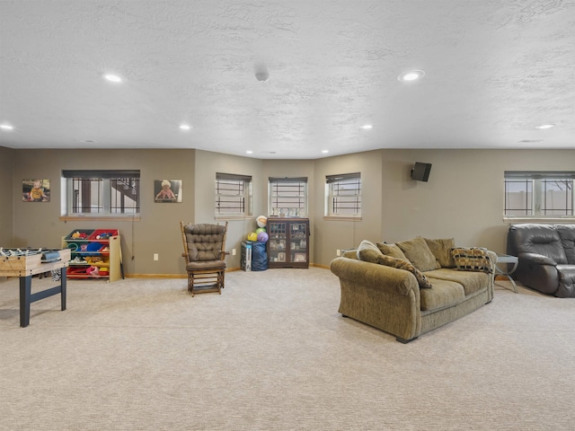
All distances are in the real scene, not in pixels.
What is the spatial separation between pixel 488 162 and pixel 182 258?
6095mm

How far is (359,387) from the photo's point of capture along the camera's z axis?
2041mm

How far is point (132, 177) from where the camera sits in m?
5.36

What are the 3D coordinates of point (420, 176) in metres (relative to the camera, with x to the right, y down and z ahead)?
(2.45, -0.72, 5.07)

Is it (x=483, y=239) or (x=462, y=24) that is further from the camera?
(x=483, y=239)

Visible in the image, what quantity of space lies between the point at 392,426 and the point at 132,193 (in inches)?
222

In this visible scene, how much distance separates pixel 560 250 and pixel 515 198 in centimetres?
119

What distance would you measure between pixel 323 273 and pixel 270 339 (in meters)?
3.13

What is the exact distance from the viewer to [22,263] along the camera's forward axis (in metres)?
3.00

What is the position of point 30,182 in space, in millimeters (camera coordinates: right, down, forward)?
(-4970, -633, 5324)

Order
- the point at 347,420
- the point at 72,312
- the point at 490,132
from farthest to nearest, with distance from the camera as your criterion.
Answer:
the point at 490,132 → the point at 72,312 → the point at 347,420

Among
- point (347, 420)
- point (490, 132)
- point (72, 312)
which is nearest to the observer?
point (347, 420)

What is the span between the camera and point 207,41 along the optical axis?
1.92 m

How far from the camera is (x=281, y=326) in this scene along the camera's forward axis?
310 cm

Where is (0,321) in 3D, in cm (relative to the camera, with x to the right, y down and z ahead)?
(-328, 121, 315)

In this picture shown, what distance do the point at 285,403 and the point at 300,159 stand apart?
17.2 ft

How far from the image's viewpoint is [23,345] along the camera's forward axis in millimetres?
2613

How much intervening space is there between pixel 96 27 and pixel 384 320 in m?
3.42

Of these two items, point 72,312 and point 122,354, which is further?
point 72,312

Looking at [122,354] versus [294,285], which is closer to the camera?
[122,354]

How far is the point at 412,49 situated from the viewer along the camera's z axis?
199cm

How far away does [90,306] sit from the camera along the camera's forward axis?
3.68m

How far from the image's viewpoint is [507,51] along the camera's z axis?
202cm
